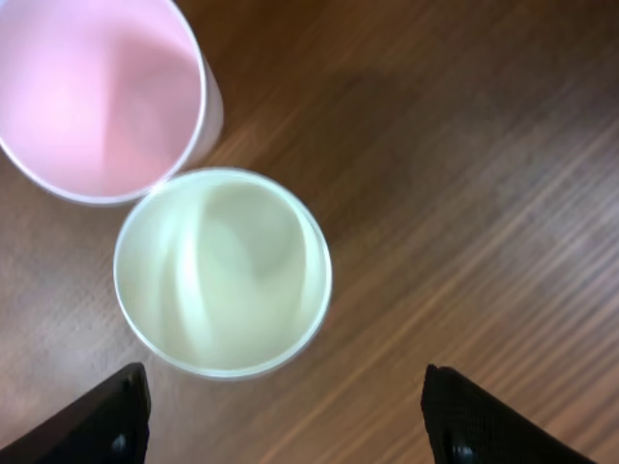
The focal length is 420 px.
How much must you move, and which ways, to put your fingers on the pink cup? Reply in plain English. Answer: Shift 9.6 cm left, 4.4 cm up and 13.7 cm forward.
